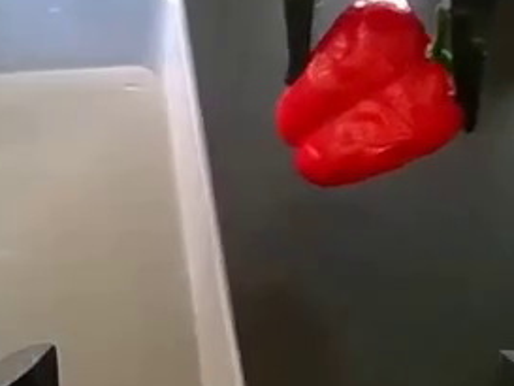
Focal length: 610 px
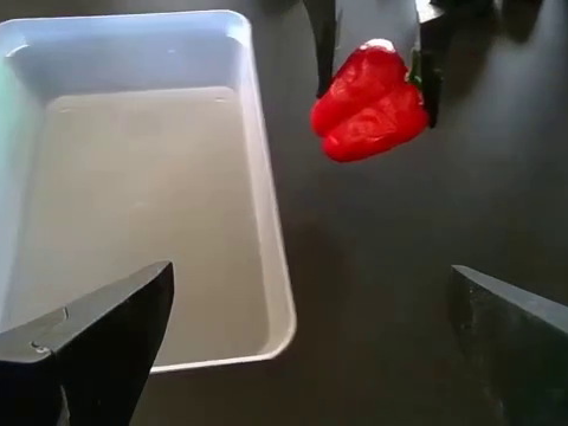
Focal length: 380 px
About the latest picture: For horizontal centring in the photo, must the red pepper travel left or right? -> left
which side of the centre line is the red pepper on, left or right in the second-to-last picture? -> right
